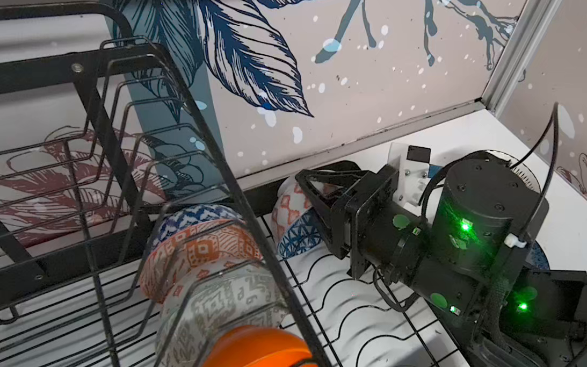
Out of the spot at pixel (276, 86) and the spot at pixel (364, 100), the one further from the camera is the spot at pixel (364, 100).
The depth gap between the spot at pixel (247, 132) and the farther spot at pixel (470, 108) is 0.174 metres.
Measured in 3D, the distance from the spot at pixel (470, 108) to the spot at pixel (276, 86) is 0.435 metres.
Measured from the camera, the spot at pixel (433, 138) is 0.623 metres away.
